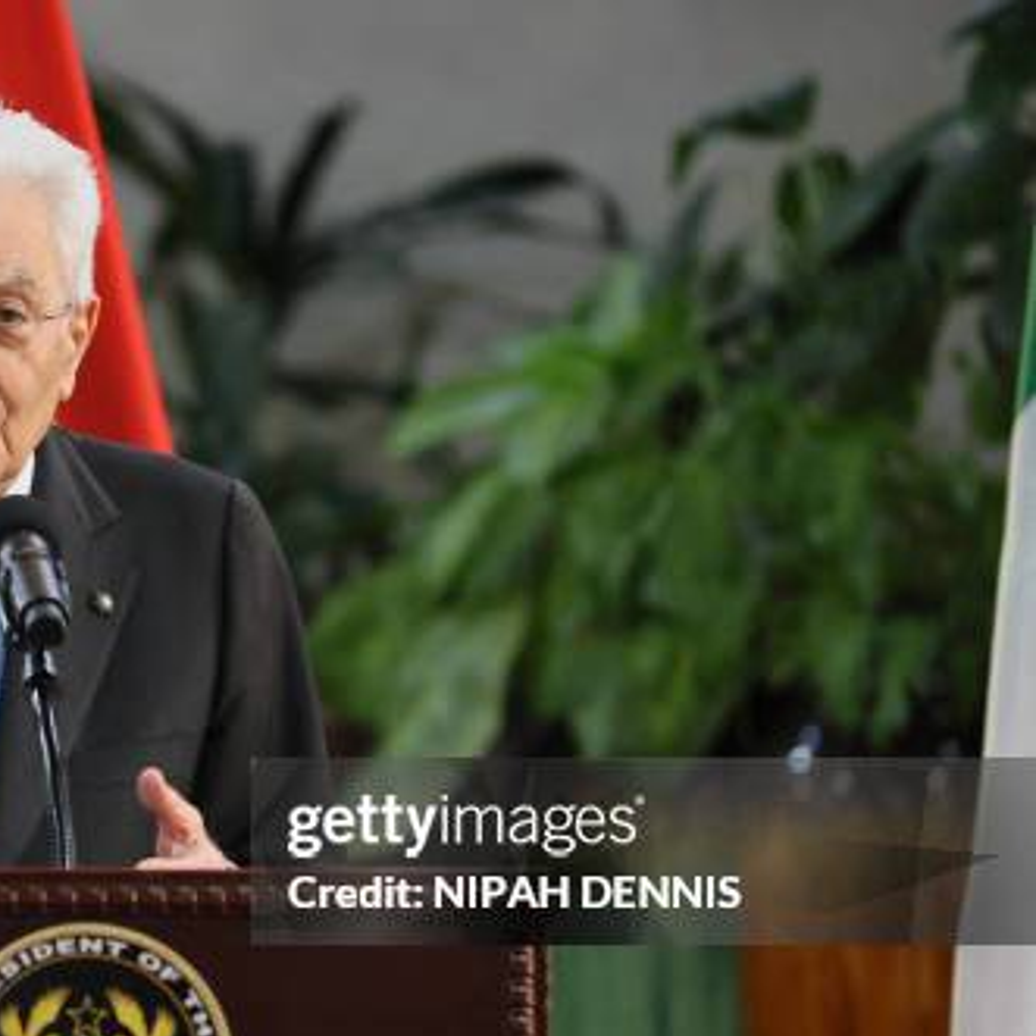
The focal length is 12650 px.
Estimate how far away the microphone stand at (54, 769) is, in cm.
725.4
